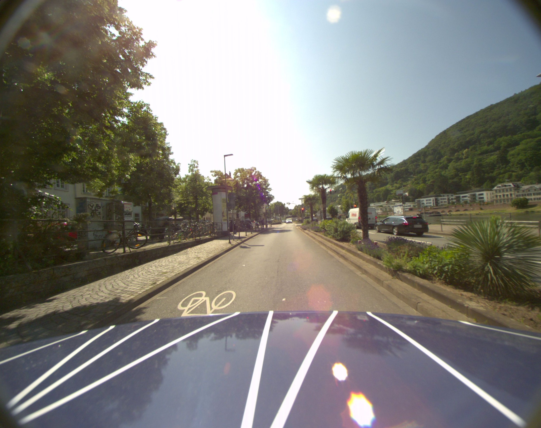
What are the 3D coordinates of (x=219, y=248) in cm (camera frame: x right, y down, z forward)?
(-278, 170, 1004)

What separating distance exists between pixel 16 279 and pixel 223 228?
44.0ft

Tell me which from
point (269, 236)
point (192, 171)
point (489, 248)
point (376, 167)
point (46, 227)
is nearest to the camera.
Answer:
point (489, 248)

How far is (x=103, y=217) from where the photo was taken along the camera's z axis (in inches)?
325

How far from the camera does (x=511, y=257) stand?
2.89 m

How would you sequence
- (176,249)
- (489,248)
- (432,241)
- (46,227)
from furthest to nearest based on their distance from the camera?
(432,241), (176,249), (46,227), (489,248)

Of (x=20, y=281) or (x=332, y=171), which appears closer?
(x=20, y=281)

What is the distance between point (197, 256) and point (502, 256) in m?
8.56

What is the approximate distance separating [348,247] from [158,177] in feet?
51.8

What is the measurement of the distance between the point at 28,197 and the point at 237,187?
69.3 feet

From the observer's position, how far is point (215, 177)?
31.5 meters

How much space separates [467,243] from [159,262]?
28.5 feet

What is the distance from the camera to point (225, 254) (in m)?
8.82

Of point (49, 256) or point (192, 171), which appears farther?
point (192, 171)

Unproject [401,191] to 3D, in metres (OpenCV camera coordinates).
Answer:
(16.42, -3.05, 23.99)

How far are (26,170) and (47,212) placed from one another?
503 centimetres

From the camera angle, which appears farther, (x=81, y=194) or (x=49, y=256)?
(x=81, y=194)

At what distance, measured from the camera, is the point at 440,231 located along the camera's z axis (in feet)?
52.0

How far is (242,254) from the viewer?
346 inches

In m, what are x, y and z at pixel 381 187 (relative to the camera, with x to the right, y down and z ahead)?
(4.23, -1.10, 7.31)

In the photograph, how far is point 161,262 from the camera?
725 centimetres

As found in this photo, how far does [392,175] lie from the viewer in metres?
6.95

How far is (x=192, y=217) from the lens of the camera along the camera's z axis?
128 feet
